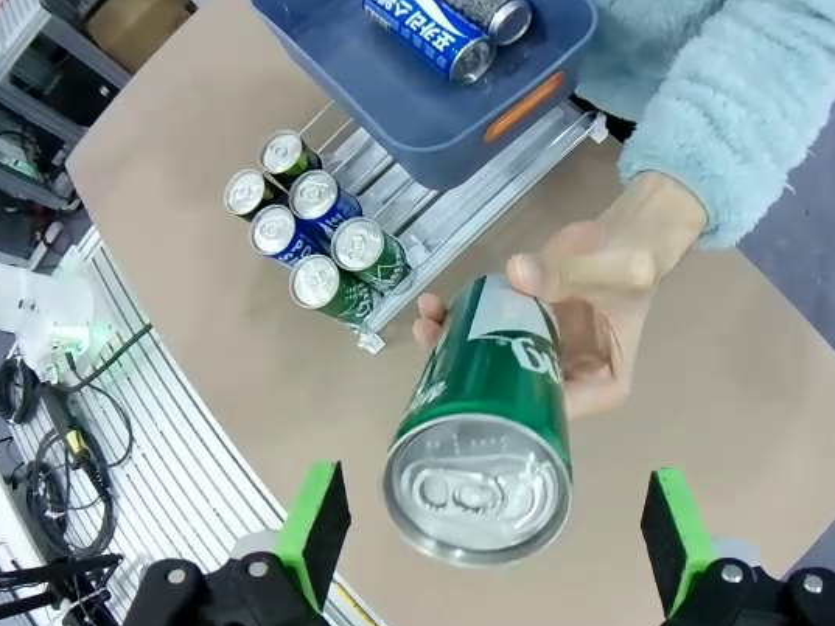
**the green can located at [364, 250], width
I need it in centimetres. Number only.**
4.8

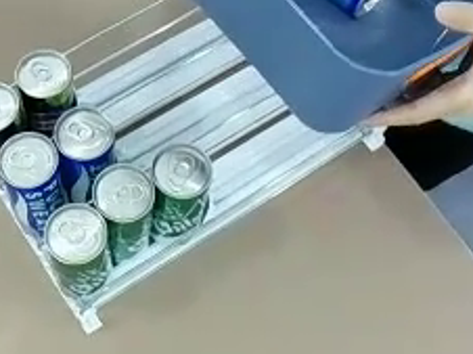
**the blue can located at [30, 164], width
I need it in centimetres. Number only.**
4.4

